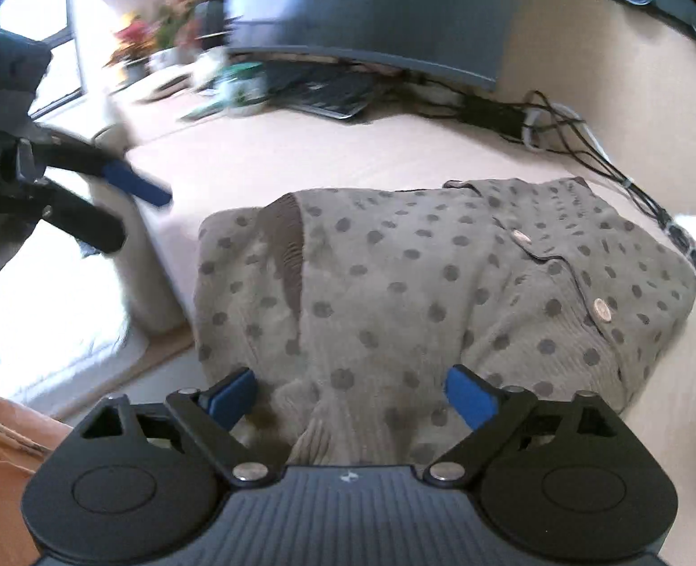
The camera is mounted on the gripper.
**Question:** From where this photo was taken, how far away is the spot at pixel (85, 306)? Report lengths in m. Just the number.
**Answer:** 0.586

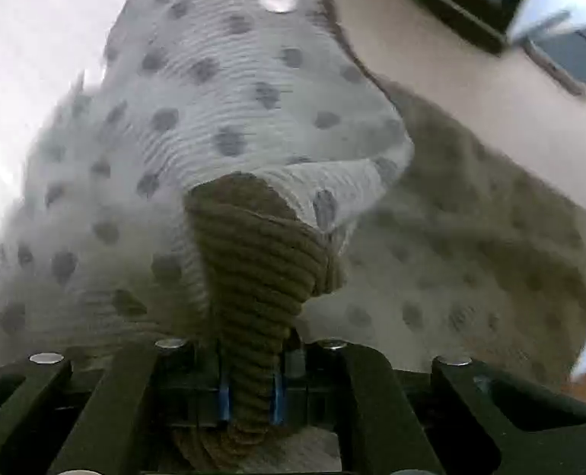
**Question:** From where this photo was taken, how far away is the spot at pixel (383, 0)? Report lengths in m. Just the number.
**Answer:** 0.430

